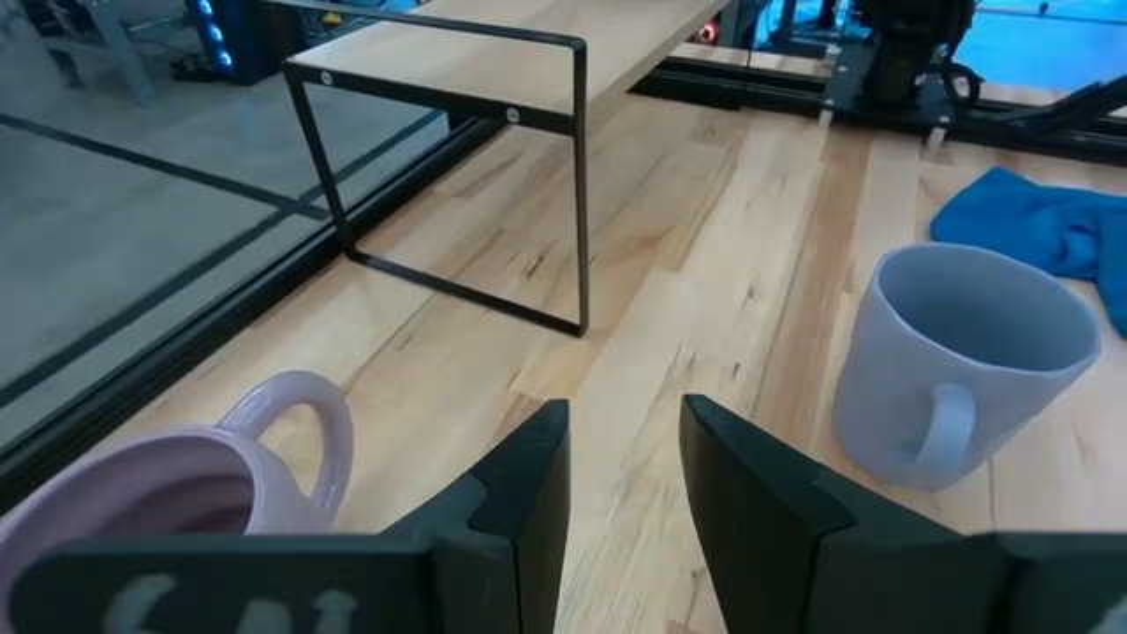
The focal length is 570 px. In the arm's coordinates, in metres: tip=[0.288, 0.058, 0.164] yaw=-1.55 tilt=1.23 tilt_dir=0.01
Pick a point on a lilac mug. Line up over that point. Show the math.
Lilac mug: pixel (168, 502)
Going straight down, the gripper lands: below the image
Gap right in the image: about -0.151 m
Gap up in the image: about 0.042 m
Image right, in the arm's axes = (cos(yaw), sin(yaw)) = (cos(-1.55), sin(-1.55)) = (0.021, -1.000)
Image up, in the arm's axes = (-sin(yaw), cos(yaw)) = (1.000, 0.021)
Move = gap right * image right + gap up * image up = -0.151 * (0.021, -1.000) + 0.042 * (1.000, 0.021) = (0.039, 0.152) m
Target = tip + move = (0.288, 0.058) + (0.039, 0.152) = (0.327, 0.210) m
Distance to move = sqrt(0.039^2 + 0.152^2) = 0.157 m
Lined up already (within 0.02 m)? 0.157 >= 0.02, so no
